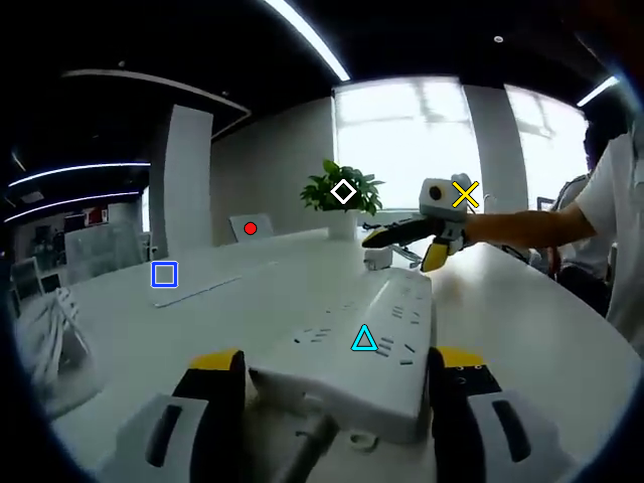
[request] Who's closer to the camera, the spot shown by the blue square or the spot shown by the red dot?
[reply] spot shown by the blue square
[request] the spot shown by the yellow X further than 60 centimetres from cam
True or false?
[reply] false
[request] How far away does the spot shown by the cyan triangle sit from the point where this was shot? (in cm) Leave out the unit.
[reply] 11.2
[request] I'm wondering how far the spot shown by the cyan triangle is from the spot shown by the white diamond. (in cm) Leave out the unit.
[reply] 87.5
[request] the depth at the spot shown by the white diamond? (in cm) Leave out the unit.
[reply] 92.4
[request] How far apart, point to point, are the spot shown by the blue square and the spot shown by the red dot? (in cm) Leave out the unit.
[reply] 107.2
